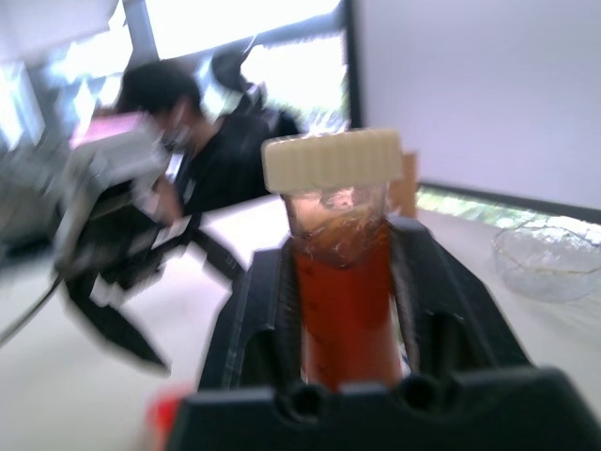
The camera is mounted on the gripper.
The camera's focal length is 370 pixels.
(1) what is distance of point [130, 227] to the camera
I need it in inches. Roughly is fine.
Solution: Somewhere near 8 in.
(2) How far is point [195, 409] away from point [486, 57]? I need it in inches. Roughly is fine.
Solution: Looks like 32 in.
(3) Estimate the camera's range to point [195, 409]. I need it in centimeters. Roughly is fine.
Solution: 6 cm.
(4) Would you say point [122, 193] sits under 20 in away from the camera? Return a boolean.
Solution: True
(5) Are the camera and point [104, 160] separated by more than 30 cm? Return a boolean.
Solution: False
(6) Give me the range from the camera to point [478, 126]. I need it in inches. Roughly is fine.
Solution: Estimated at 29 in.
